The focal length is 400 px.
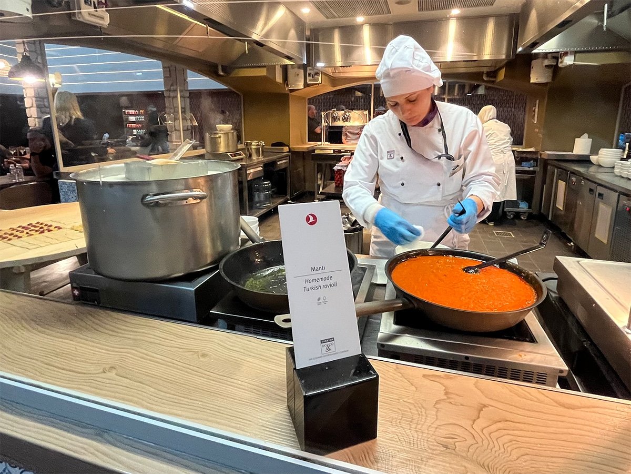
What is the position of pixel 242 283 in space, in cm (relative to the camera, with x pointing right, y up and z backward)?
(-19, -12, -106)

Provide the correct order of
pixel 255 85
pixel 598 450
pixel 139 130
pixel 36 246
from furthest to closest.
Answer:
pixel 255 85
pixel 139 130
pixel 36 246
pixel 598 450

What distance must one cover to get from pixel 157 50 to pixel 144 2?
3.16 metres

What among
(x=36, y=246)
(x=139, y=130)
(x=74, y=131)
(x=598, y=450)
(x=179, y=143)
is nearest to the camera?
(x=598, y=450)

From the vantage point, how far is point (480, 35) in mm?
5410

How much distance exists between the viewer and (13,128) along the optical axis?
3348 millimetres

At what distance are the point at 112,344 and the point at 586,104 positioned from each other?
23.2 feet

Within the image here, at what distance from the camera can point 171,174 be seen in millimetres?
1148

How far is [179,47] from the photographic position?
4738 mm

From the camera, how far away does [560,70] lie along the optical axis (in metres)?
5.71

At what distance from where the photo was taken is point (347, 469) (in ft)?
1.97

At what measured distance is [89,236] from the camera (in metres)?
1.01

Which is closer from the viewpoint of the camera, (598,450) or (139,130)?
(598,450)

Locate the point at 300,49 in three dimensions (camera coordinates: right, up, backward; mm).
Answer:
(-144, 1800, -3871)

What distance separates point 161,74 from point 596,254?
17.8 ft

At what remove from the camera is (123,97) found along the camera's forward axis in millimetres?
4355

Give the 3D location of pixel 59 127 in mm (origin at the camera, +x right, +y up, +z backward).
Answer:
(-2364, 1013, -3727)

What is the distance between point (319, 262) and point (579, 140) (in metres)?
6.50

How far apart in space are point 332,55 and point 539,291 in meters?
5.29

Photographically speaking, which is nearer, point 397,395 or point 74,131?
point 397,395

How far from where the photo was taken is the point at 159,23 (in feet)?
12.0

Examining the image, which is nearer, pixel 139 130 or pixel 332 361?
pixel 332 361

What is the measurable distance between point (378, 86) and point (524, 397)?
25.3ft
